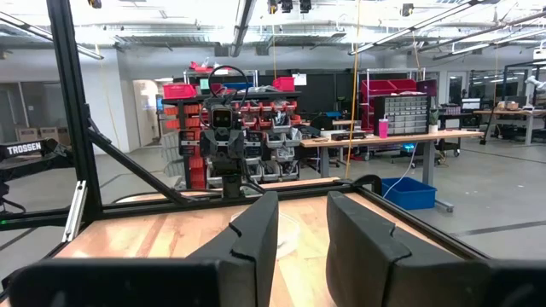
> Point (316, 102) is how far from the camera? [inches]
177.7 in
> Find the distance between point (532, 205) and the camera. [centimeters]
263.0 cm
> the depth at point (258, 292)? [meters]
0.063 m
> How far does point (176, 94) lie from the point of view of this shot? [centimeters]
255.4 cm
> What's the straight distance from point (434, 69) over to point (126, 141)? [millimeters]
5946 mm
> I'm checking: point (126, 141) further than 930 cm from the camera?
nope
